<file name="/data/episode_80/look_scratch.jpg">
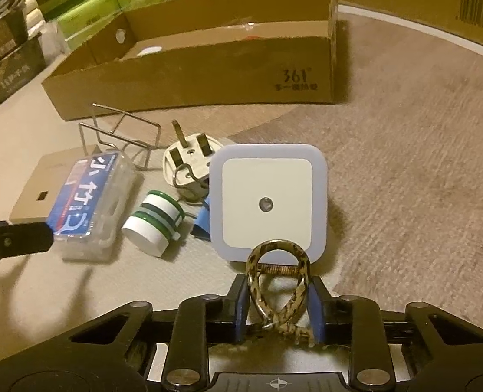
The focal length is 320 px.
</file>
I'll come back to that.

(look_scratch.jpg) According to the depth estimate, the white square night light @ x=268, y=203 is 17.1cm from the camera.
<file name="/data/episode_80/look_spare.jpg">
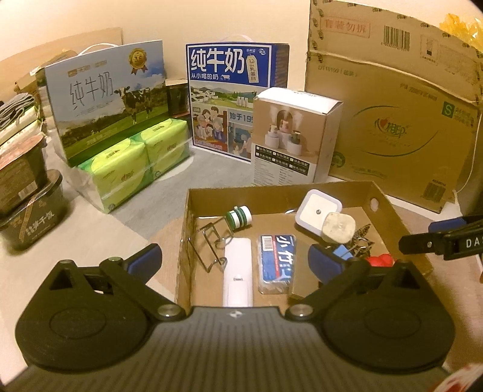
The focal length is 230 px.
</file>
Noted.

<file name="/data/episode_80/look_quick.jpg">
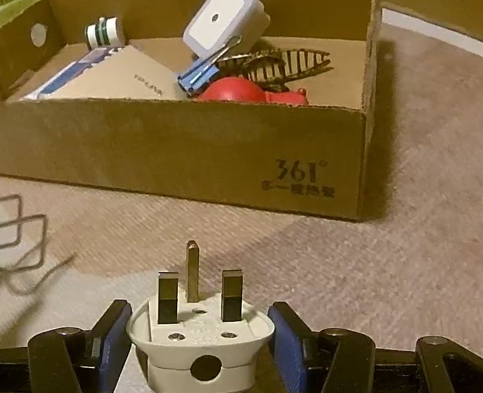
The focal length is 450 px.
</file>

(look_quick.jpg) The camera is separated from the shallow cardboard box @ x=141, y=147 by 23.1cm.
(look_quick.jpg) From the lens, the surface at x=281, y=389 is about 16.8cm away.
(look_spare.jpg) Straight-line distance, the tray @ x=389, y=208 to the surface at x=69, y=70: 59.7cm.
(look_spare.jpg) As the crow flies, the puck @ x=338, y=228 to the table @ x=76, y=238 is 44.5cm.
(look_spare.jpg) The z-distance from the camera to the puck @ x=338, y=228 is 29.9cm.
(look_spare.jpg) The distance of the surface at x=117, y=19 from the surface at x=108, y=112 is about 154.8cm.
